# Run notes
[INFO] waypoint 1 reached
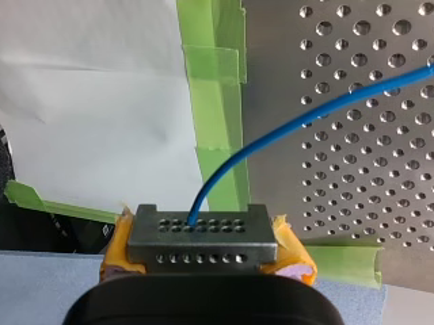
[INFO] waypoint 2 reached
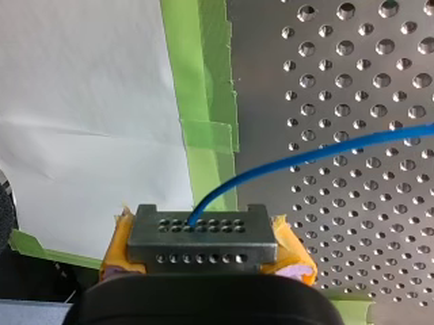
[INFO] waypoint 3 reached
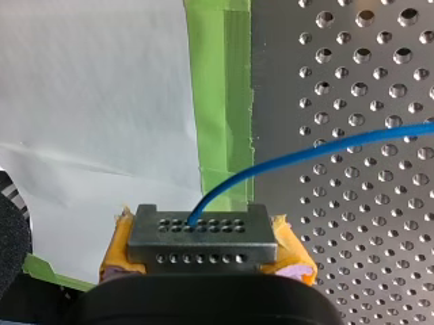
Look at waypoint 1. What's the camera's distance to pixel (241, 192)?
36.9 cm
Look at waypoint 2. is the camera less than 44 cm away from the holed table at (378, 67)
yes
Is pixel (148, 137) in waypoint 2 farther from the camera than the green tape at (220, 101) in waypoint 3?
yes
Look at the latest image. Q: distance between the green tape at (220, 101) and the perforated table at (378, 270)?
18.0 cm
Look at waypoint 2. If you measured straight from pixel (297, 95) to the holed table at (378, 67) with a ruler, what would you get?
4.8 cm
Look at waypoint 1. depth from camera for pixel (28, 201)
52.0 cm
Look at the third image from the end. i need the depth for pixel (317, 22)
24.0 cm
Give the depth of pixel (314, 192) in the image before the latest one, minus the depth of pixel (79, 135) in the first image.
-9.1 cm
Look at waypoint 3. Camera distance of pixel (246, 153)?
29.9 cm
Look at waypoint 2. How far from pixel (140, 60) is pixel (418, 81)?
17.1 cm
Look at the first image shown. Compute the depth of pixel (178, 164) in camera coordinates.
36.9 cm
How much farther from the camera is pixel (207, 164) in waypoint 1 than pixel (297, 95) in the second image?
9.7 cm
